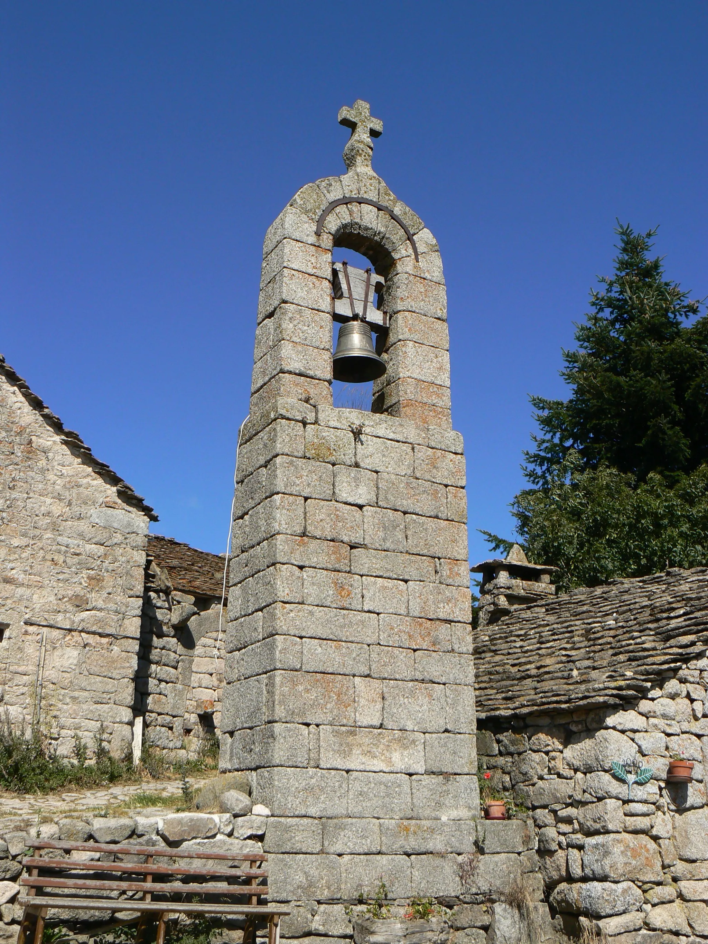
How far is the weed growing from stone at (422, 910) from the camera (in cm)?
576.6
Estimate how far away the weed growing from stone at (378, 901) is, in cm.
563.7
